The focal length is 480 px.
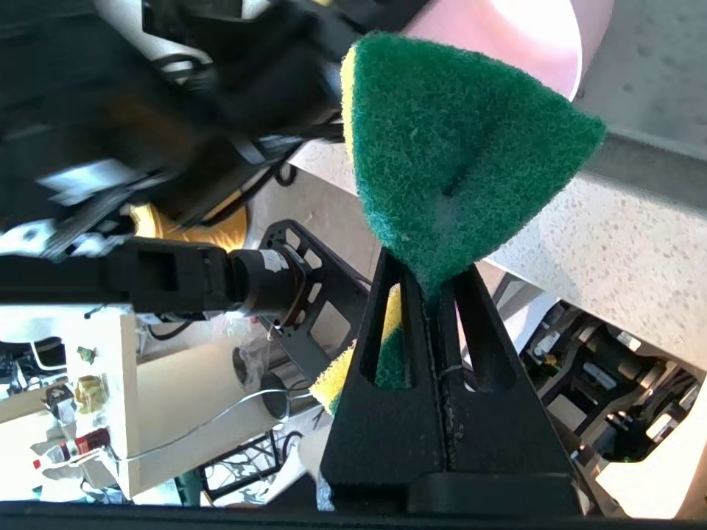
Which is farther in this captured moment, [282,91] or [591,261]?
[591,261]

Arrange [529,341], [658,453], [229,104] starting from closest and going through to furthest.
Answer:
[229,104] < [658,453] < [529,341]

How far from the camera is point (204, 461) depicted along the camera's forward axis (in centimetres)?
181.8

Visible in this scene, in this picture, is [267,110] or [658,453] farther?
[658,453]

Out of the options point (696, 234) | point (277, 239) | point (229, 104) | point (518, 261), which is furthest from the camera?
point (277, 239)

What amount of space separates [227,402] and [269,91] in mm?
1994

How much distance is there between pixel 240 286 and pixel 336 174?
176 mm

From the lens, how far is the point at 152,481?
5.492ft

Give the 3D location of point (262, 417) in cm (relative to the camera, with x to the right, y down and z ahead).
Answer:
(-37.5, 62.7, 198.0)

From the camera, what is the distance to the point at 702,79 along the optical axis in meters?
0.447

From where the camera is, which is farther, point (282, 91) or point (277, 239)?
point (277, 239)

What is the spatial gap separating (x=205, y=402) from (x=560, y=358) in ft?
4.805

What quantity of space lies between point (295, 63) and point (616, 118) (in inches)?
16.37

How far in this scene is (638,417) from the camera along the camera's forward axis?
1038 millimetres

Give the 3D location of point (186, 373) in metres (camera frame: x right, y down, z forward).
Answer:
(-0.706, 0.459, 2.047)

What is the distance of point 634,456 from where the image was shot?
99.2cm

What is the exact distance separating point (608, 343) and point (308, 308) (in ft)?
2.388

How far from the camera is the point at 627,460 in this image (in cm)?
99.5

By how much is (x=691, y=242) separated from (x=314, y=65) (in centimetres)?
27.2

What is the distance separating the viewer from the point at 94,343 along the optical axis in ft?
5.056

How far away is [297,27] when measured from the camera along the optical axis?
250 mm

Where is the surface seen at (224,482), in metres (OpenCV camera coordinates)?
(-0.603, 1.015, 2.240)

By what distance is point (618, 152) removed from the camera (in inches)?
17.90
